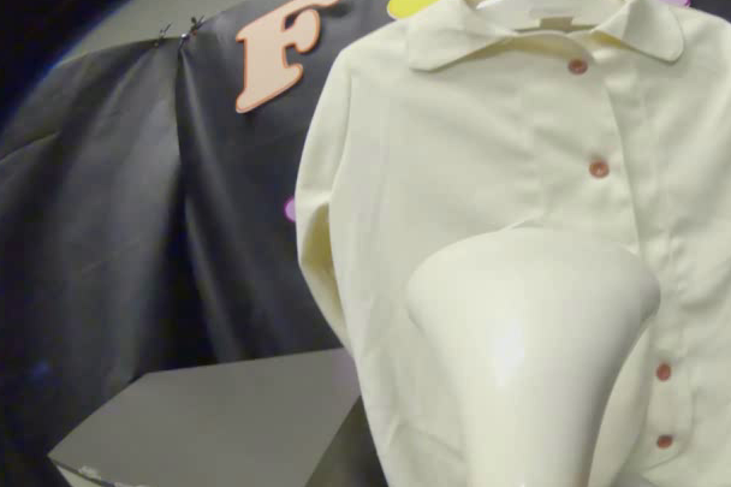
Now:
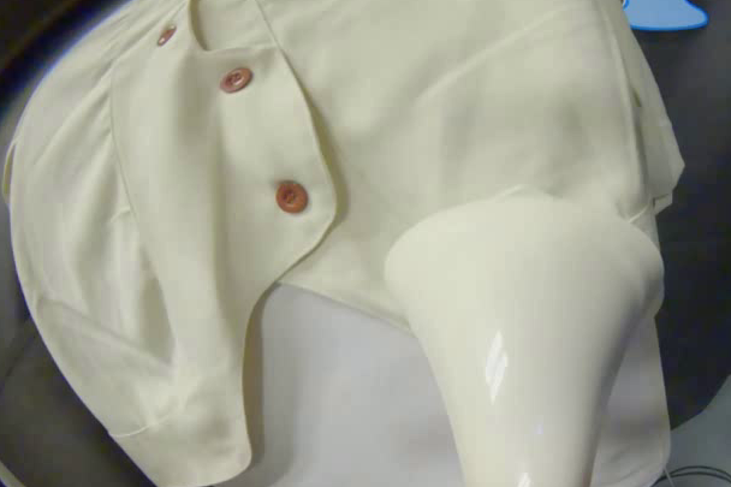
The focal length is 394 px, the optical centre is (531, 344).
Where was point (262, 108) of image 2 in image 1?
[677, 396]
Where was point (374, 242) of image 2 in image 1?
[691, 466]
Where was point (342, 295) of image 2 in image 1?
[664, 484]
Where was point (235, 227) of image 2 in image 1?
[636, 448]
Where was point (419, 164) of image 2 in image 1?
[723, 439]
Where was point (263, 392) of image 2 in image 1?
out of view
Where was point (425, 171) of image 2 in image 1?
[723, 442]
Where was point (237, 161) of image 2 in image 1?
[654, 418]
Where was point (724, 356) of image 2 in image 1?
out of view
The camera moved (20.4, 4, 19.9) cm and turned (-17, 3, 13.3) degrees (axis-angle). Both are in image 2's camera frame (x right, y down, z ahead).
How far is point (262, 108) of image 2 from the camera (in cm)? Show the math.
In image 1: (677, 396)
Lens distortion: too large to triangulate
Estimated depth ≈ 9.9 cm
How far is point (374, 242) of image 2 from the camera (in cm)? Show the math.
In image 1: (691, 466)
Lens distortion: too large to triangulate
Estimated depth ≈ 14.6 cm
